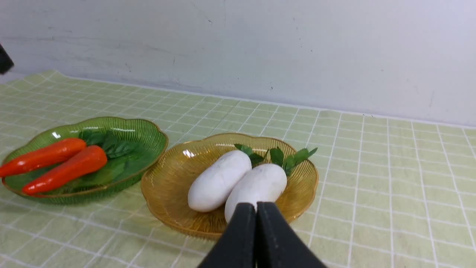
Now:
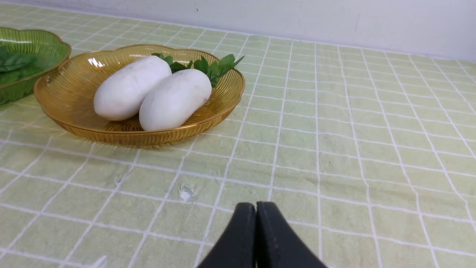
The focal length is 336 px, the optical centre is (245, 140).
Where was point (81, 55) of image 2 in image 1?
[176, 146]
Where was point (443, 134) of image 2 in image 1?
out of view
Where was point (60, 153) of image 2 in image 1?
[159, 244]
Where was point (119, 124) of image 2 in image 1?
[207, 214]
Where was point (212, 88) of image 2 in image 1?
[287, 178]
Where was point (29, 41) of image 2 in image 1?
[134, 129]
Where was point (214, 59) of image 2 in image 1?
[289, 149]
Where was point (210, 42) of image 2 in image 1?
[283, 120]
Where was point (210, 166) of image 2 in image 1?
hidden
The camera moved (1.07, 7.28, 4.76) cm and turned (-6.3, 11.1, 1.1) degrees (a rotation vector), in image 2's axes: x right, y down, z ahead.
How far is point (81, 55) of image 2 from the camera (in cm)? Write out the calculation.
Match in image 1: (176, 146)
Lens distortion: small
Without the rotation = (176, 146) rotated by (6.3, -11.1, -1.1) degrees = (104, 110)
Disparity in y = 110 - 55 = 55 px
Pixels from centre = 110 - 140 = -30 px
Depth = (focal length * move down - pixels from centre * move ahead) / disparity = (336 * 7.28 - (-30) * 4.76) / 55 = (2446.08 - (-142.8)) / 55 = 2588.88 / 55 = 47.1 cm
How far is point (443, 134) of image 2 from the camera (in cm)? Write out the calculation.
Match in image 1: out of view, so can't triangulate
Estimated depth: about 45.2 cm
